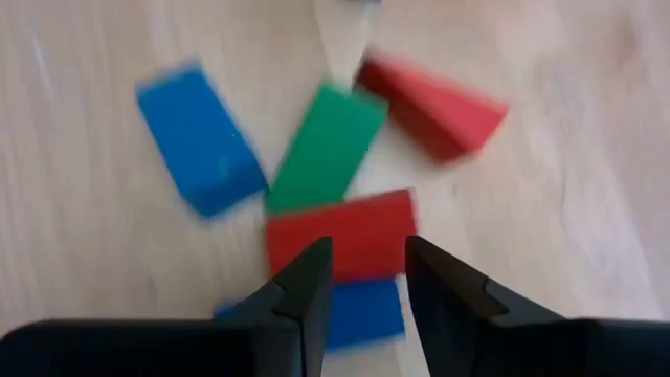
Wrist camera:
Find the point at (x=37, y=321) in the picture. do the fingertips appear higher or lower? higher
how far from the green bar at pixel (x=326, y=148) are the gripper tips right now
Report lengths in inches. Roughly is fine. 2 inches
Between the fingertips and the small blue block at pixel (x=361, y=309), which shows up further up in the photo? the fingertips
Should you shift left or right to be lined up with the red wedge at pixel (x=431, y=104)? right
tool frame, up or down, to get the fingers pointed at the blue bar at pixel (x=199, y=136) up
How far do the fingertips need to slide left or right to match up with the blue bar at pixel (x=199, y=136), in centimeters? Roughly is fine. left by 6 centimeters
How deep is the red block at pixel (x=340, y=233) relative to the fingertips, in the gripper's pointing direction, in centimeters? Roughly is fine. 2 centimeters
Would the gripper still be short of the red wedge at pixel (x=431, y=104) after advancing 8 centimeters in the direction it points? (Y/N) N
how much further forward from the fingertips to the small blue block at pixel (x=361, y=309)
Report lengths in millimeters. 8 millimeters
